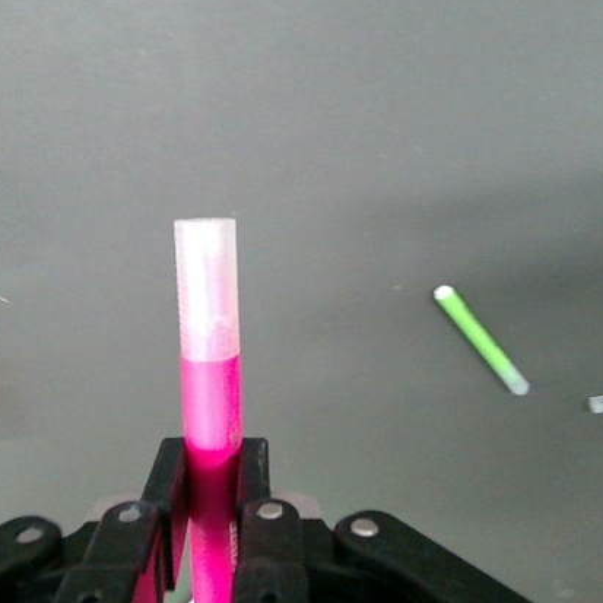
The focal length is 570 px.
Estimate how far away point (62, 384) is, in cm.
57.3
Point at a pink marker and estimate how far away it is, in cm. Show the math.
Pixel: (206, 243)
Edges: (184, 423), (241, 421)
Span in pixels = √((241 - 184)² + (423 - 421)²) = 57 px
Real span ≈ 1.5 cm
Distance = focal length × real span / span in pixels = 570 × 1.5 / 57 = 15.0 cm
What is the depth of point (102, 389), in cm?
57.1
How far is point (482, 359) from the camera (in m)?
0.523
